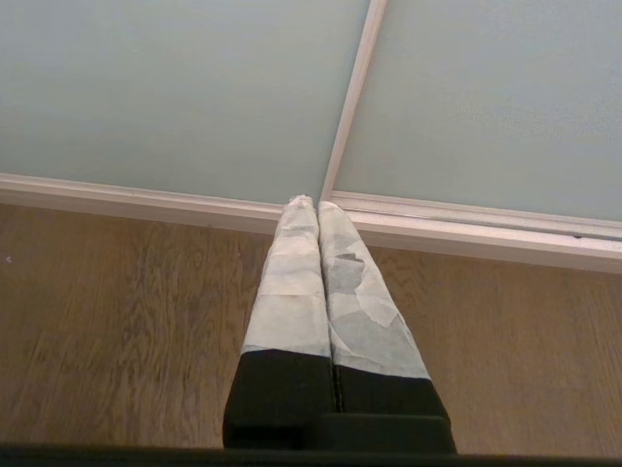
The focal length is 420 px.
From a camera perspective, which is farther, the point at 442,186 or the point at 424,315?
the point at 424,315

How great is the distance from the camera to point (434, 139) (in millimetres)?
582

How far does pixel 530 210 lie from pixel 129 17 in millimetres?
624

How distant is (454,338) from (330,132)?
410 millimetres

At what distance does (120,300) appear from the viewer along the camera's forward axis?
68.3 centimetres

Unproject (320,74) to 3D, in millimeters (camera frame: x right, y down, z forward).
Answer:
(10, -189, 502)

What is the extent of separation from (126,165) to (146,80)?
19.4cm

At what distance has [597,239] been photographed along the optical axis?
29.51 inches

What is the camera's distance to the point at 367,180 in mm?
672

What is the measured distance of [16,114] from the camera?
21.23 inches

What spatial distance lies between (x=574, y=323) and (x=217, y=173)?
671mm

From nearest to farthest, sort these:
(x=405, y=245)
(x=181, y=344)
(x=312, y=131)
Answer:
(x=312, y=131), (x=181, y=344), (x=405, y=245)

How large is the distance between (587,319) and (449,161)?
16.66 inches

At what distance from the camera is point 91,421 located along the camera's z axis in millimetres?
600

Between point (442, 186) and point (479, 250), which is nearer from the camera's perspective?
point (442, 186)

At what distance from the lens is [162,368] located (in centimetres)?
64.7

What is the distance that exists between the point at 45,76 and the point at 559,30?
0.566m

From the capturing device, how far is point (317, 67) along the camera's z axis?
492mm

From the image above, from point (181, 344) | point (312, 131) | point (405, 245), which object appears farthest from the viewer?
point (405, 245)

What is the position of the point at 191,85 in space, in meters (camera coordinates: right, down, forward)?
(-0.146, -0.181, 0.499)

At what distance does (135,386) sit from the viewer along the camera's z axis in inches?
24.80

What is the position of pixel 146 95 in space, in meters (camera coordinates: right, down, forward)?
(-0.207, -0.174, 0.510)

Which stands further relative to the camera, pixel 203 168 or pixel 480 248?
pixel 480 248
